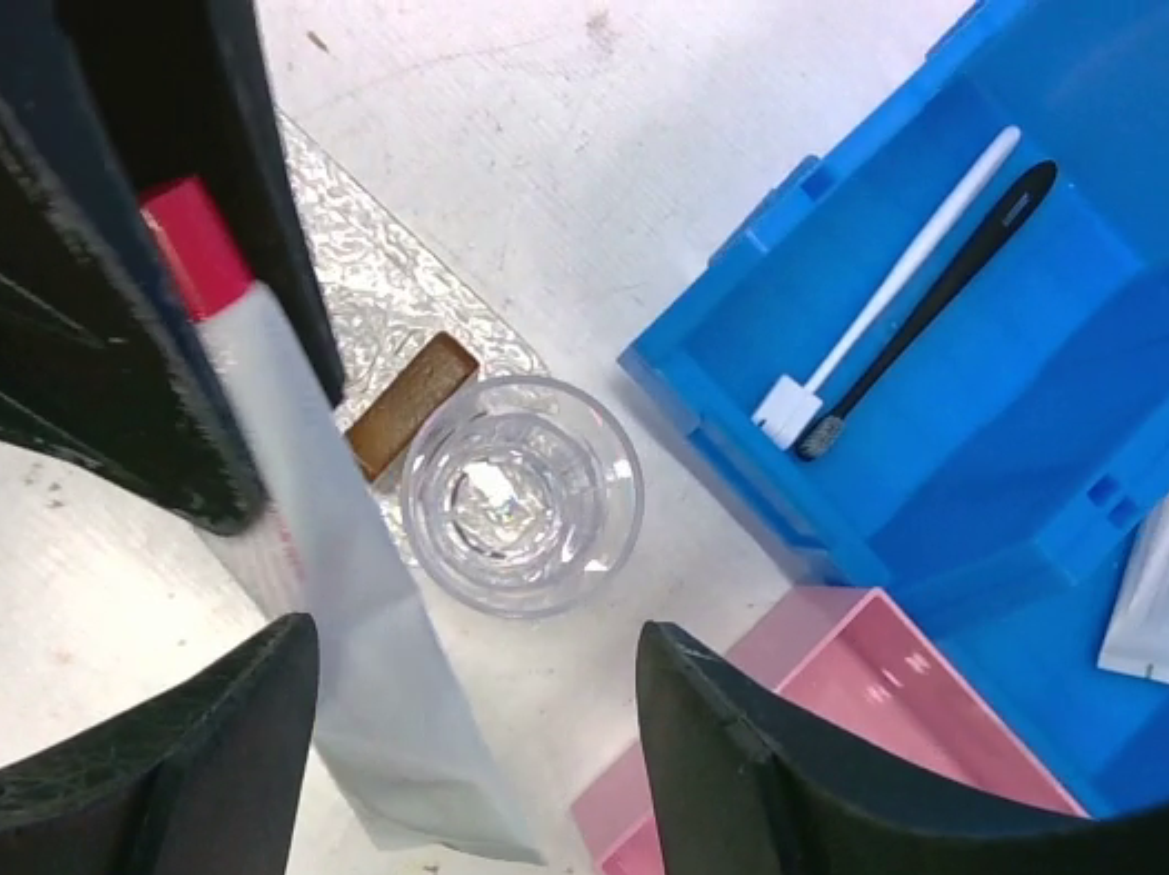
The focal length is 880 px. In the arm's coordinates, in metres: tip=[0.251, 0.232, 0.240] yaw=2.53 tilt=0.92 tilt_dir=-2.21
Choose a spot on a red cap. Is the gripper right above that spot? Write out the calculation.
Red cap: pixel (201, 256)
Where the gripper would land: (457, 599)
Error right in the picture: about -0.043 m
Error up in the picture: about 0.059 m
Picture right, in the arm's axes = (cos(yaw), sin(yaw)) = (cos(2.53), sin(2.53)) = (-0.819, 0.574)
Picture up, in the arm's axes = (-sin(yaw), cos(yaw)) = (-0.574, -0.819)
Move = error right * picture right + error up * picture up = -0.043 * (-0.819, 0.574) + 0.059 * (-0.574, -0.819) = (0.001, -0.073) m
Goal = tip + move = (0.251, 0.232) + (0.001, -0.073) = (0.252, 0.159) m
Distance to move = sqrt(0.001^2 + (-0.073)^2) = 0.073 m
Lined up (within 0.02 m)? 0.073 >= 0.02, so no
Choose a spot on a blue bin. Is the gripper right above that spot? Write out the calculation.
Blue bin: pixel (1001, 460)
Where the gripper would land: (457, 599)
Error right in the picture: about 0.221 m
Error up in the picture: about 0.060 m
Picture right, in the arm's axes = (cos(yaw), sin(yaw)) = (cos(2.53), sin(2.53)) = (-0.819, 0.574)
Picture up, in the arm's axes = (-sin(yaw), cos(yaw)) = (-0.574, -0.819)
Move = error right * picture right + error up * picture up = 0.221 * (-0.819, 0.574) + 0.060 * (-0.574, -0.819) = (-0.215, 0.078) m
Goal = tip + move = (0.251, 0.232) + (-0.215, 0.078) = (0.036, 0.310) m
Distance to move = sqrt((-0.215)^2 + 0.078^2) = 0.229 m
Lined up (within 0.02 m)? 0.229 >= 0.02, so no
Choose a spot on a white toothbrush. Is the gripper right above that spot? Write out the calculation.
White toothbrush: pixel (790, 409)
Where the gripper would land: (457, 599)
Error right in the picture: about 0.143 m
Error up in the picture: about 0.084 m
Picture right, in the arm's axes = (cos(yaw), sin(yaw)) = (cos(2.53), sin(2.53)) = (-0.819, 0.574)
Picture up, in the arm's axes = (-sin(yaw), cos(yaw)) = (-0.574, -0.819)
Move = error right * picture right + error up * picture up = 0.143 * (-0.819, 0.574) + 0.084 * (-0.574, -0.819) = (-0.165, 0.013) m
Goal = tip + move = (0.251, 0.232) + (-0.165, 0.013) = (0.086, 0.245) m
Distance to move = sqrt((-0.165)^2 + 0.013^2) = 0.166 m
Lined up (within 0.02 m)? 0.166 >= 0.02, so no
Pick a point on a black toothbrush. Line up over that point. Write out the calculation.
Black toothbrush: pixel (1025, 194)
Where the gripper would land: (457, 599)
Error right in the picture: about 0.258 m
Error up in the picture: about 0.188 m
Picture right, in the arm's axes = (cos(yaw), sin(yaw)) = (cos(2.53), sin(2.53)) = (-0.819, 0.574)
Picture up, in the arm's axes = (-sin(yaw), cos(yaw)) = (-0.574, -0.819)
Move = error right * picture right + error up * picture up = 0.258 * (-0.819, 0.574) + 0.188 * (-0.574, -0.819) = (-0.319, -0.006) m
Goal = tip + move = (0.251, 0.232) + (-0.319, -0.006) = (-0.068, 0.226) m
Distance to move = sqrt((-0.319)^2 + (-0.006)^2) = 0.319 m
Lined up before the move (within 0.02 m)? 0.319 >= 0.02, so no
